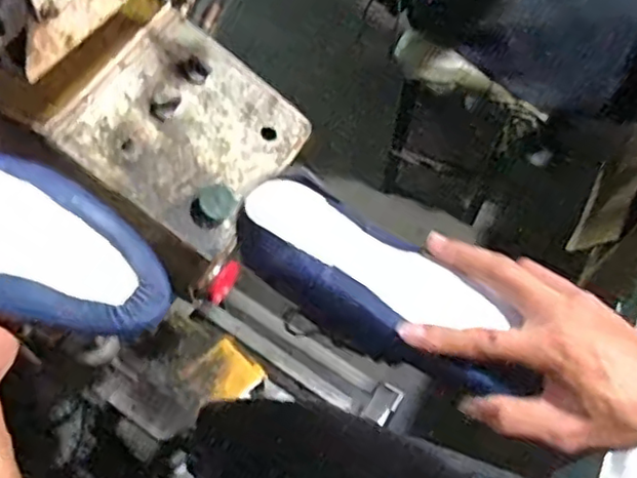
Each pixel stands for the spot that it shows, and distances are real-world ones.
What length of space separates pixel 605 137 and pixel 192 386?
101.6cm

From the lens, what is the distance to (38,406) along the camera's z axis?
2.034 ft

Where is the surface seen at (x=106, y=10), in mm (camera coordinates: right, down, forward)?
(-188, -203, 580)

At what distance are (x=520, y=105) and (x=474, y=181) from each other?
0.35 metres

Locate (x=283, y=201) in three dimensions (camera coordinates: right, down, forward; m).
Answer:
(-0.026, -0.028, 0.493)

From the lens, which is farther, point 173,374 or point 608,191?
point 608,191

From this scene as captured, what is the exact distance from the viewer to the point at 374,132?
156.4cm

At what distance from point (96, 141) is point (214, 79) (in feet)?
0.53

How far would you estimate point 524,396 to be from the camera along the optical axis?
392 mm

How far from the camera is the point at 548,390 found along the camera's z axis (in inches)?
15.26

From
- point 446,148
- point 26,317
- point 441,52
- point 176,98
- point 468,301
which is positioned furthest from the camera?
point 446,148

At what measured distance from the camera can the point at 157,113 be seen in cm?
73.6

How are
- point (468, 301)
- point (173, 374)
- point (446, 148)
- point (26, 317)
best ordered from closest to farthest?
point (26, 317) → point (468, 301) → point (173, 374) → point (446, 148)

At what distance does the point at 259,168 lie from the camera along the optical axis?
773 millimetres

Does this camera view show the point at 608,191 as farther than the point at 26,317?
Yes

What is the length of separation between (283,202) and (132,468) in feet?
1.05

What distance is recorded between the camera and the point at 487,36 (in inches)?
52.20

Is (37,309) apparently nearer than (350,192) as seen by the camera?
Yes

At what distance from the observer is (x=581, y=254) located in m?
1.57

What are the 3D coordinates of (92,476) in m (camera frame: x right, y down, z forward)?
(-0.210, 0.221, 0.608)

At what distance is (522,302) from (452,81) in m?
0.92

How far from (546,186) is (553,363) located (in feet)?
4.03

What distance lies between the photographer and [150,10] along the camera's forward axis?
77.7 cm
